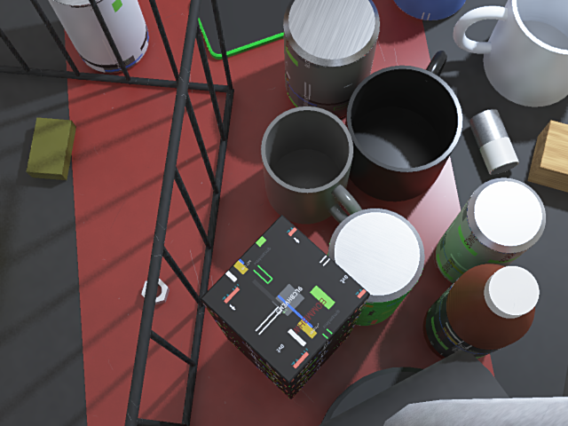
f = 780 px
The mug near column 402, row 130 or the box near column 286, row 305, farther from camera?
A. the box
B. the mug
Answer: B
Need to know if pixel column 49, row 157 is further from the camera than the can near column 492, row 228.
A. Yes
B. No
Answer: A
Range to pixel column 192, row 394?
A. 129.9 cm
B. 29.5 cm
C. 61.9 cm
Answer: C
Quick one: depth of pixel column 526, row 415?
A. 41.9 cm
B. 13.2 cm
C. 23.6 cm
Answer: C
